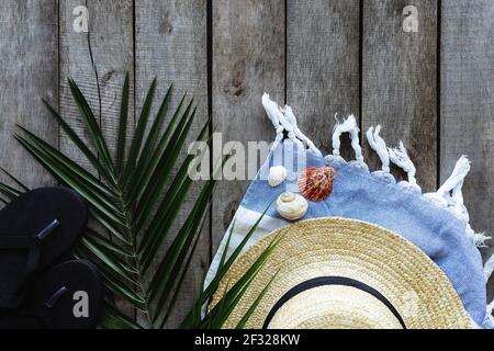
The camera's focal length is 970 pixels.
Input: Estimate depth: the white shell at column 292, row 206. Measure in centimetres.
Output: Roughly 145.5 centimetres.
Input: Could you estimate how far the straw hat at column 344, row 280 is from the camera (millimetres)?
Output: Approximately 1369 millimetres.
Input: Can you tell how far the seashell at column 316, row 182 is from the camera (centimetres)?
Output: I'd say 147.5 centimetres.
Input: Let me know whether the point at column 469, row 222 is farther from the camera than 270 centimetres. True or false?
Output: false
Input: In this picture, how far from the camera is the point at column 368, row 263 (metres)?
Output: Roughly 1.418 metres from the viewpoint.
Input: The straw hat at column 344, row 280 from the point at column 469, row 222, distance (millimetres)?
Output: It comes to 257 millimetres.
